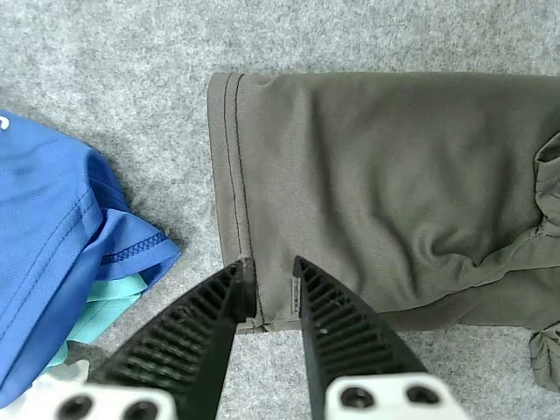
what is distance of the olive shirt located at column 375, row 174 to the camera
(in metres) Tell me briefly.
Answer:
Estimated at 0.247 meters.
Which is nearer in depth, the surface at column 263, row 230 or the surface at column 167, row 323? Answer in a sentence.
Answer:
The surface at column 167, row 323 is in front.
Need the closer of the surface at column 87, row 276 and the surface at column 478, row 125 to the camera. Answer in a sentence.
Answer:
The surface at column 87, row 276 is closer to the camera.
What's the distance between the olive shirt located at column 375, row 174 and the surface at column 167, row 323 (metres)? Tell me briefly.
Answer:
About 0.182 meters, straight-line.
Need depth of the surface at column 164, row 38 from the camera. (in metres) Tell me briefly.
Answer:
Around 0.234 meters.
